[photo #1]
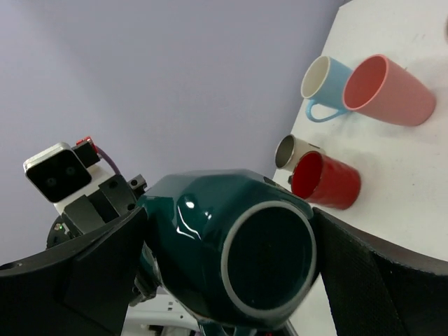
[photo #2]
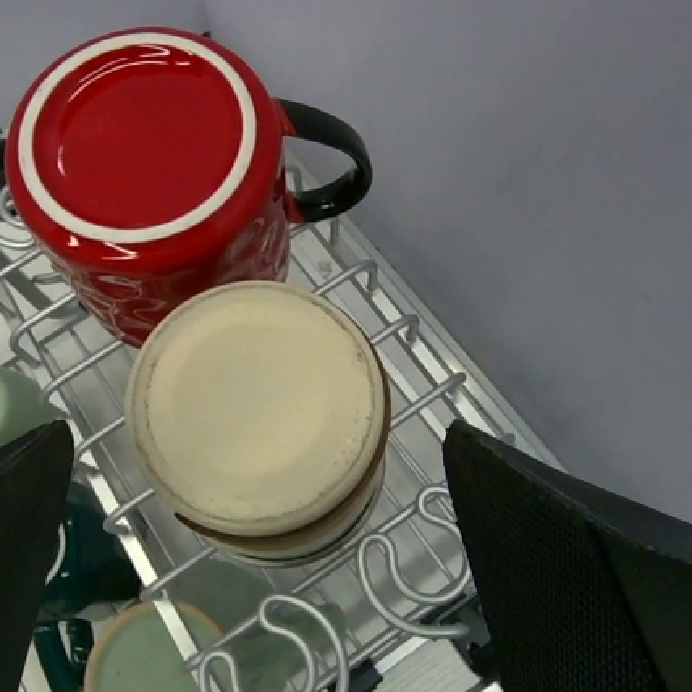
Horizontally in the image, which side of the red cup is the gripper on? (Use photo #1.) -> left
